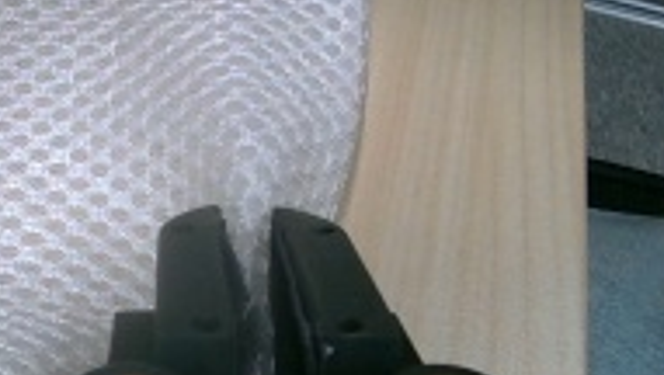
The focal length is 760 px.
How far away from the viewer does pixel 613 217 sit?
305 millimetres

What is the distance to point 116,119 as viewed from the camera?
0.374 feet

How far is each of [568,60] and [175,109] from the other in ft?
0.285

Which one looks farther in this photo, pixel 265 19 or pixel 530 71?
pixel 530 71

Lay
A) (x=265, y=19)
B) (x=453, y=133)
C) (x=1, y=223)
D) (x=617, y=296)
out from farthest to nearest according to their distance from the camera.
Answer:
(x=617, y=296)
(x=453, y=133)
(x=265, y=19)
(x=1, y=223)

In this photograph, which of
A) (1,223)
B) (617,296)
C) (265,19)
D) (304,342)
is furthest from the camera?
(617,296)

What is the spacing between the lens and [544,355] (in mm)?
129

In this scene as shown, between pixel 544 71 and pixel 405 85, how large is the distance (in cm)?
3.0

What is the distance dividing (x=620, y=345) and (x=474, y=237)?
0.466 feet

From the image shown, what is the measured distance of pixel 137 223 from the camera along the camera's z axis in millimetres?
104

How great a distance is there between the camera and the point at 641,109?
4.263ft

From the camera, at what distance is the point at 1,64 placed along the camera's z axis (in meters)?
0.118

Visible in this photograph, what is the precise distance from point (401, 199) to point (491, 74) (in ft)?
0.120

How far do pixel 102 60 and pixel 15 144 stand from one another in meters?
0.020

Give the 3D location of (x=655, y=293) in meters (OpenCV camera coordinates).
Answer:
(0.103, 0.035, 0.270)

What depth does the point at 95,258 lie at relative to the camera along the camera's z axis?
101 mm

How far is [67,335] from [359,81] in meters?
0.061

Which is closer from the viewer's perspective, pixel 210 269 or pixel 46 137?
pixel 210 269

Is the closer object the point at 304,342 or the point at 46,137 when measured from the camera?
the point at 304,342

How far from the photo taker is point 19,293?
0.098m

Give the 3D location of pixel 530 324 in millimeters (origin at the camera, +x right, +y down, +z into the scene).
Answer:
(31, 23, 131)

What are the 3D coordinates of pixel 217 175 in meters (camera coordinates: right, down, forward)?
(-0.016, -0.002, 0.106)

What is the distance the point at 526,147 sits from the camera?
0.150m
